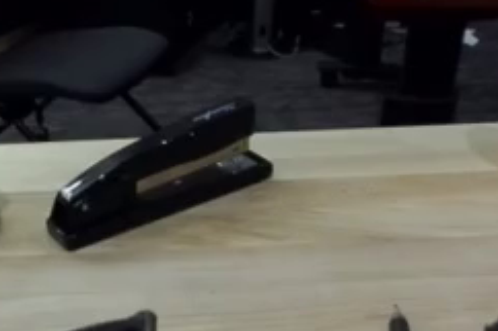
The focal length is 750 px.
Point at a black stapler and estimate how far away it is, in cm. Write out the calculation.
Position in the image: (192, 163)
Endpoints: (140, 140), (168, 215)
Apparent size = sqrt((168 - 140)^2 + (215 - 140)^2) = 80 px
Real size: about 5.9 cm
Depth = focal length * real size / apparent size = 750 * 5.9 / 80 = 55.3 cm
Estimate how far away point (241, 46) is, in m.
3.417
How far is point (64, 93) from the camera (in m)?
1.980
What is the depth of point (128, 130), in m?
2.670
